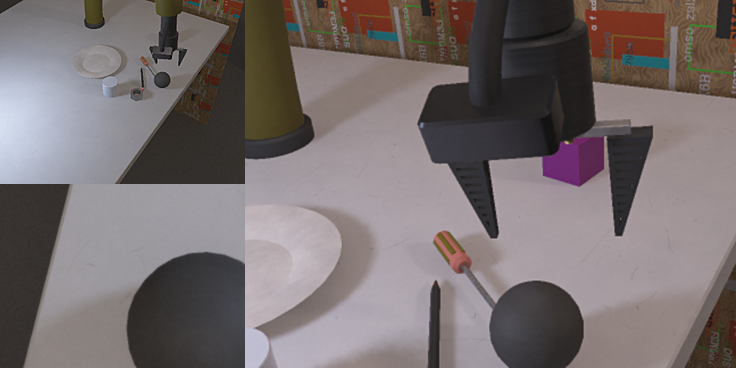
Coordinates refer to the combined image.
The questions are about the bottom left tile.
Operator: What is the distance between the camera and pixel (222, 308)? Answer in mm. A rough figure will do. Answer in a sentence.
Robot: The depth of pixel (222, 308) is 119 mm.
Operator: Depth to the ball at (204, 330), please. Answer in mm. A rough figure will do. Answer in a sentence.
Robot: The camera is separated from the ball at (204, 330) by 118 mm.
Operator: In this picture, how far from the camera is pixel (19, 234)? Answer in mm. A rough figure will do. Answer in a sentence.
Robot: The photo places pixel (19, 234) at a depth of 1045 mm.
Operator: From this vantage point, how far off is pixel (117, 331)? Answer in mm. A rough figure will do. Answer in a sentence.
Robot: Pixel (117, 331) has a depth from the camera of 183 mm.
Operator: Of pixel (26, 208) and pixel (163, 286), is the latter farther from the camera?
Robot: No
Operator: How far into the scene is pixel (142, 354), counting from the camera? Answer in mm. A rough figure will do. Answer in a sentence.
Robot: Pixel (142, 354) has a depth from the camera of 130 mm.
